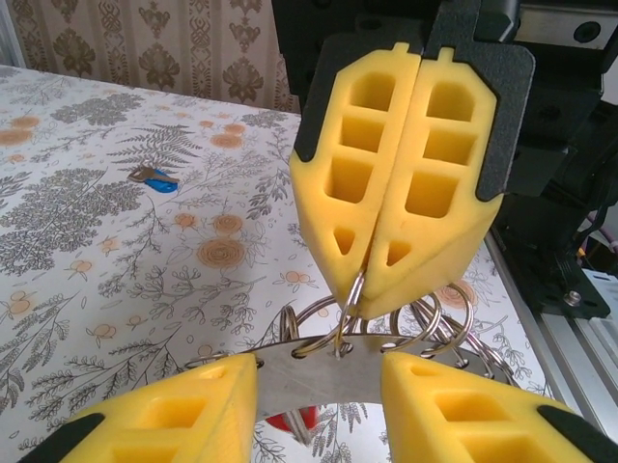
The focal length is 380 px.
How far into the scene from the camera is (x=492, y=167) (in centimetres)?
8.4

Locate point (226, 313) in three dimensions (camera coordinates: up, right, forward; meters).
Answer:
(-0.059, -0.062, 0.273)

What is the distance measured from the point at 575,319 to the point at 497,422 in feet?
1.087

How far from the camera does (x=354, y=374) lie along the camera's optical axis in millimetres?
99

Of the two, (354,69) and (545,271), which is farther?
(545,271)

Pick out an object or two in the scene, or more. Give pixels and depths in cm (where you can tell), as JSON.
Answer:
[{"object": "keyring", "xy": [430, 318]}, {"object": "blue-tagged key", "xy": [154, 179], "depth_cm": 38.8}, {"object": "flat silver key", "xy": [319, 374], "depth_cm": 9.8}]

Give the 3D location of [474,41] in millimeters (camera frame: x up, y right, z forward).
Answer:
(46, 40, 91)

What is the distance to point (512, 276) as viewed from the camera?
0.354 meters

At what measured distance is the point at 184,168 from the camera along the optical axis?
42.1cm

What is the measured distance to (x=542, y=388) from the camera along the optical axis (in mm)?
265

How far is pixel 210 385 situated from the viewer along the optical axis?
74mm

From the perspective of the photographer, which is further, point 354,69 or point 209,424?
point 354,69

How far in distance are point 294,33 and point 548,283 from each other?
0.329m

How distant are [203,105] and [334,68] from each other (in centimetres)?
52.5

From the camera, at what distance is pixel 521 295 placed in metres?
0.335

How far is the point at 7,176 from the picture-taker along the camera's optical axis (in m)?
0.363

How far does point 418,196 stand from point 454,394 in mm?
44

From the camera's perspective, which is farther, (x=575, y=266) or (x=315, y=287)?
(x=575, y=266)
